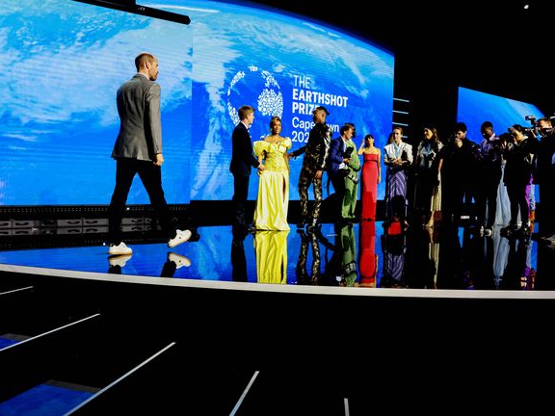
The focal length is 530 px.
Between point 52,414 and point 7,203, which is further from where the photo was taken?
point 7,203

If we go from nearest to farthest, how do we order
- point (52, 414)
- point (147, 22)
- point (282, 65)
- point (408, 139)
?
point (52, 414) → point (147, 22) → point (282, 65) → point (408, 139)

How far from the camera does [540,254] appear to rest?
177 inches

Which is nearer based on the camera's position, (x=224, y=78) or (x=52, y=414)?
(x=52, y=414)

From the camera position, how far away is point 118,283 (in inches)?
105

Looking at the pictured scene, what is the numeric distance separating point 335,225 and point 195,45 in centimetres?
339

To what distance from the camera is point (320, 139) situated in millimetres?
6459

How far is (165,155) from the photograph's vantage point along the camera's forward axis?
7.24 metres

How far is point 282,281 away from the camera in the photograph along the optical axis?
2738mm

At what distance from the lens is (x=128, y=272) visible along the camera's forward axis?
2.97 meters

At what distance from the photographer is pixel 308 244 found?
5.02 metres

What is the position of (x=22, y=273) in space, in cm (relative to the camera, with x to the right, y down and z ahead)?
(-144, 37, 296)

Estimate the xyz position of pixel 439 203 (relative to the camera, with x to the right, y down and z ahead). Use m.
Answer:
(2.68, -0.07, 8.72)

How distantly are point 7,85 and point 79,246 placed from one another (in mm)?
2456

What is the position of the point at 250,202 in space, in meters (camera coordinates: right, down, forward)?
(-0.47, -0.09, 9.08)

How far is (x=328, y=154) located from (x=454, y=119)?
6575mm

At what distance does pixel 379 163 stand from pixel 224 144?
2690 mm

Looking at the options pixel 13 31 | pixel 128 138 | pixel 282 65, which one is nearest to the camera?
pixel 128 138

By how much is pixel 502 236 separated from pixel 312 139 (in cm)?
260

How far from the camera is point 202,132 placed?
795 cm

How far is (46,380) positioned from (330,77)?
8.24 metres

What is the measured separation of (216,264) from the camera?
345 centimetres

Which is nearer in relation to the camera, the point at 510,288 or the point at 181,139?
the point at 510,288
